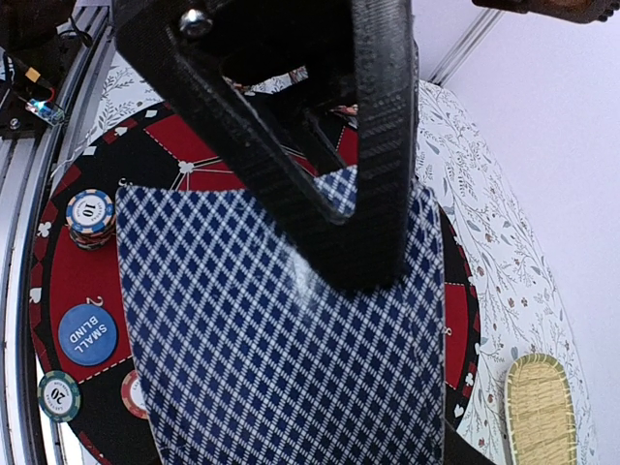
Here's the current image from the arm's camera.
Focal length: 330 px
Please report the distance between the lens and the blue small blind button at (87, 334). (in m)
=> 0.201 m
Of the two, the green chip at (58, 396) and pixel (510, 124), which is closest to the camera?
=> The green chip at (58, 396)
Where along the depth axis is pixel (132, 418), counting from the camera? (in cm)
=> 18.9 cm
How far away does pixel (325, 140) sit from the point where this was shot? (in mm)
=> 129 mm
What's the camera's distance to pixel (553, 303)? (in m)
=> 0.460 m
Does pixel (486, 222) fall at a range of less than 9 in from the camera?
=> Nope
